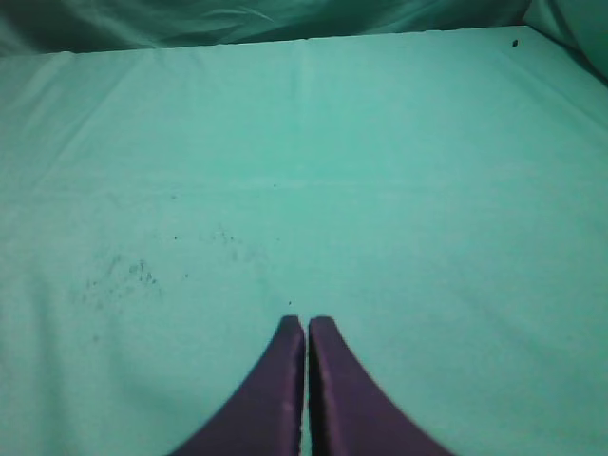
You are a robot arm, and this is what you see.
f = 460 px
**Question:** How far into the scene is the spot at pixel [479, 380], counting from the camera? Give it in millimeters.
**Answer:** 234 mm

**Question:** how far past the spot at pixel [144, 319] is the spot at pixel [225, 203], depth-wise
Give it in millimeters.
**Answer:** 83 mm

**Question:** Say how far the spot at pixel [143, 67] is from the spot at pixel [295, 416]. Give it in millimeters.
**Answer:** 616 mm

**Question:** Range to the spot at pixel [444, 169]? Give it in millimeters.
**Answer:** 376 mm

